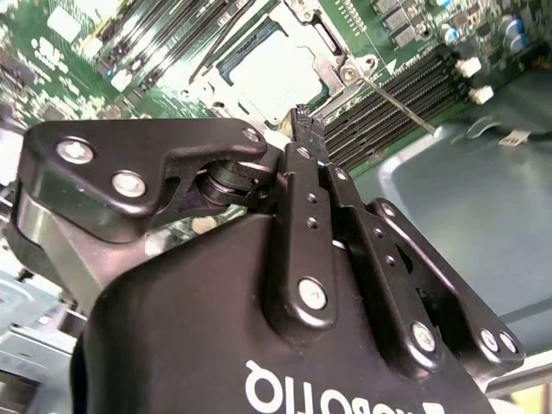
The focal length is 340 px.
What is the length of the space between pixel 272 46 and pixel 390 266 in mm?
141

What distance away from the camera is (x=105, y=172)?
0.239 feet

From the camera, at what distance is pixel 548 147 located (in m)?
0.165

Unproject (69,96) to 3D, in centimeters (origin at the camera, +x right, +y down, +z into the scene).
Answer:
(-12.4, -6.6, 20.4)

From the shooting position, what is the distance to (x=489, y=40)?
0.188 m

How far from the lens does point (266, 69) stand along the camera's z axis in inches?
7.45

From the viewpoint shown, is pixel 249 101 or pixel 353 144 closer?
pixel 249 101

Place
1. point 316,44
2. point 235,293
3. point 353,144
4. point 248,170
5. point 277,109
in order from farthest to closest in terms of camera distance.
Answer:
point 353,144
point 277,109
point 316,44
point 248,170
point 235,293

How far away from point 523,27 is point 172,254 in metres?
0.221

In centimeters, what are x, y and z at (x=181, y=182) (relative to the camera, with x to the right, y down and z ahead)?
(-2.7, -0.7, 10.0)

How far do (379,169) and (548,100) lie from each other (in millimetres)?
97

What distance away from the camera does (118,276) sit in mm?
65

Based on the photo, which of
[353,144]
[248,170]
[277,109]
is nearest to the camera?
[248,170]

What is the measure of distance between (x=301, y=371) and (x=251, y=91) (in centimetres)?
16.6

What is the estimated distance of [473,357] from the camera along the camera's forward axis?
87 mm

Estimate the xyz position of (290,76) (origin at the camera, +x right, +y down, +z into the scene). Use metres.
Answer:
(0.009, -0.073, 0.192)

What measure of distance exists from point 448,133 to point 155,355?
22.0cm

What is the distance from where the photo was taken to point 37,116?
0.697 feet

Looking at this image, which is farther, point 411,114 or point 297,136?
point 411,114

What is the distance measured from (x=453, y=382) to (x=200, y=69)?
18.3 cm

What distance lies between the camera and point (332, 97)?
0.665 feet

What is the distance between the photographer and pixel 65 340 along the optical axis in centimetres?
23.1

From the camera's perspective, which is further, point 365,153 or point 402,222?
point 365,153
